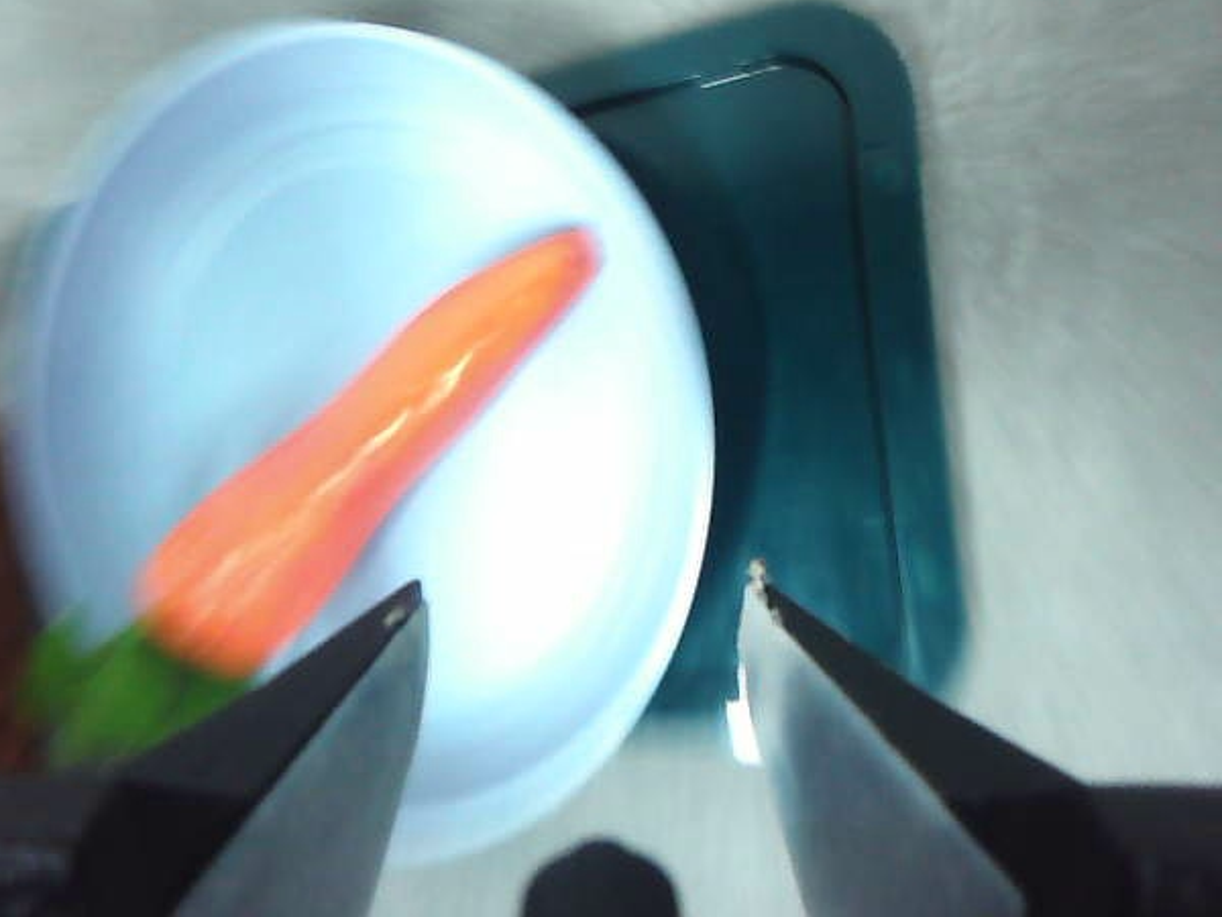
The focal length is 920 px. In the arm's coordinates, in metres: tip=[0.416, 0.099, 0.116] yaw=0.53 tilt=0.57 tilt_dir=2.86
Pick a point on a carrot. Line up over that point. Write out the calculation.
Carrot: pixel (251, 563)
Where the gripper would land: (715, 589)
Gap right in the picture ≈ -0.105 m
Gap up in the picture ≈ 0.000 m
Picture right, in the arm's axes = (cos(yaw), sin(yaw)) = (cos(0.53), sin(0.53)) = (0.863, 0.506)
Picture up, in the arm's axes = (-sin(yaw), cos(yaw)) = (-0.506, 0.863)
Move = gap right × picture right + gap up × picture up = -0.105 × (0.863, 0.506) + 0.000 × (-0.506, 0.863) = (-0.091, -0.053) m
Target = tip + move = (0.416, 0.099) + (-0.091, -0.053) = (0.325, 0.046) m
Distance to move = √((-0.091)² + (-0.053)²) = 0.105 m
Lined up before the move (within 0.02 m)? 0.105 ≥ 0.02, so no
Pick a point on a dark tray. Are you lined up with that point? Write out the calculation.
Dark tray: pixel (762, 129)
Where the gripper would land: (715, 589)
Gap right in the picture ≈ 0.005 m
Gap up in the picture ≈ 0.096 m
Picture right, in the arm's axes = (cos(yaw), sin(yaw)) = (cos(0.53), sin(0.53)) = (0.863, 0.506)
Picture up, in the arm's axes = (-sin(yaw), cos(yaw)) = (-0.506, 0.863)
Move = gap right × picture right + gap up × picture up = 0.005 × (0.863, 0.506) + 0.096 × (-0.506, 0.863) = (-0.044, 0.085) m
Target = tip + move = (0.416, 0.099) + (-0.044, 0.085) = (0.372, 0.184) m
Distance to move = √((-0.044)² + 0.085²) = 0.096 m
Lined up (within 0.02 m)? 0.096 ≥ 0.02, so no
